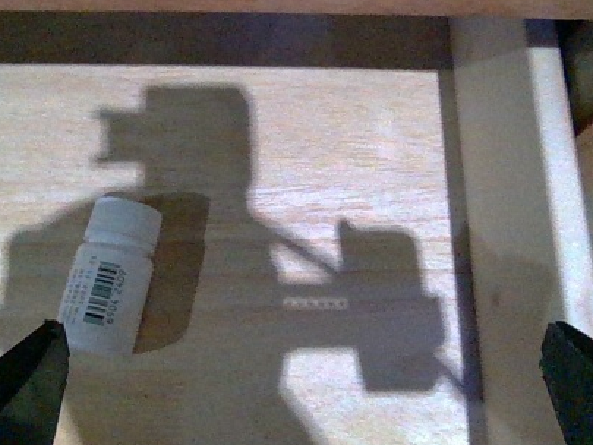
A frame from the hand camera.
**Question:** Camera-to-surface at (299, 239) range, in centimeters? Roughly is fine. Write numbers in words.
**Answer:** twenty-four centimetres

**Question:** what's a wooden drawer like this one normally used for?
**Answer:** storing things

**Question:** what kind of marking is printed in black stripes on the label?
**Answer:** a barcode

**Question:** What depth would a depth sensor at the camera report for the white medicine bottle at pixel (112, 277), in centimeters? Roughly is fine. Write numbers in words.
**Answer:** twenty-one centimetres

**Question:** Between the surface at (360, 204) and the surface at (579, 350), what's closest to the camera?
**Answer:** the surface at (579, 350)

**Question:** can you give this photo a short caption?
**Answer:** a small white bottle lies in a wooden drawer under the shadow of a robot gripper.

